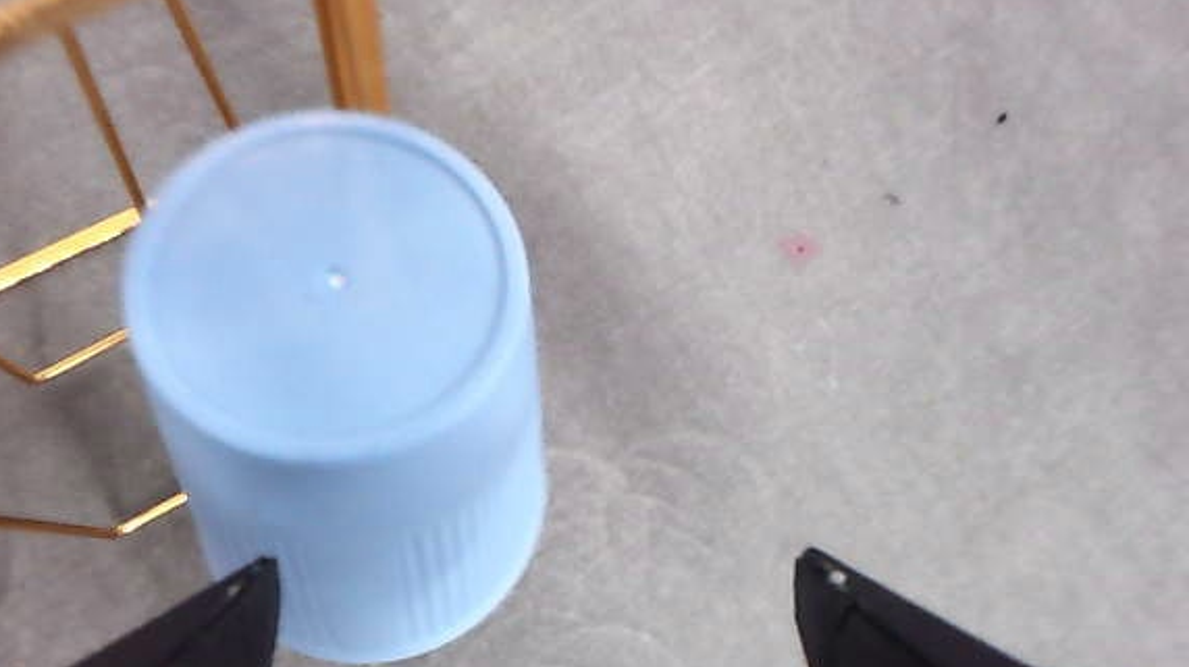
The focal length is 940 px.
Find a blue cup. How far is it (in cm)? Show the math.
Position in the image: (327, 304)
Edge pixels: (167, 446), (531, 322)
Size in pixels = sqrt((531 - 167)^2 + (446 - 322)^2) = 385 px
Real size ≈ 5.8 cm
Depth = focal length * real size / size in pixels = 940 * 5.8 / 385 = 14.2 cm
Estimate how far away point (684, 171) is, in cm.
31.5
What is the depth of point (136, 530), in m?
0.27
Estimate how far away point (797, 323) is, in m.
0.30
